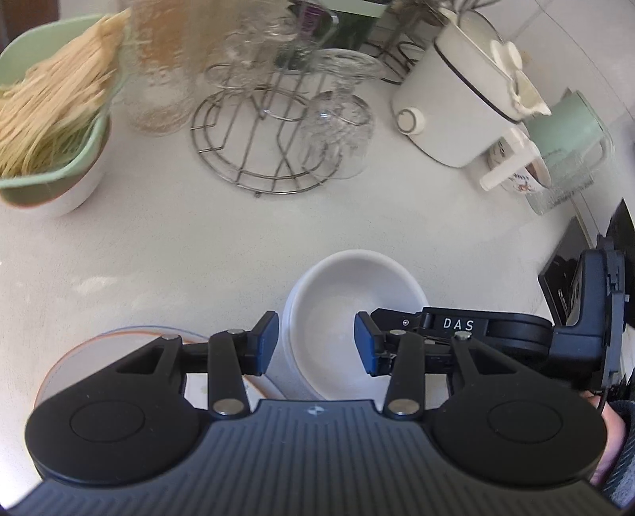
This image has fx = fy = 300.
[request] Note to self: check how much farther the white pot @ (457,99) is from the camera than the pale counter @ (179,246). Give it in inches. Roughly is fine.
[reply] 3
[request] Distance from camera to the white bowl @ (349,294) minus distance to the surface at (129,341): what is it? Give it in inches. Roughly is fine.
[reply] 4
[request] What's the camera's distance to the surface at (190,242)? Give it in inches. Roughly is fine.
[reply] 9
[request] In terms of distance to the camera, which is greater: the surface at (403,154) or the surface at (476,400)?
[reply] surface at (403,154)
[request] What's the z-distance of the surface at (346,185) from the camera? Give it in inches. Roughly is fine.
[reply] 13
[request] camera to the surface at (296,274) distance pls
Give it in inches. Roughly is fine.
[reply] 10
[request] Tell me how far into the scene the surface at (452,281) sits, measured from the camera. Give it in inches. Roughly is fine.
[reply] 13
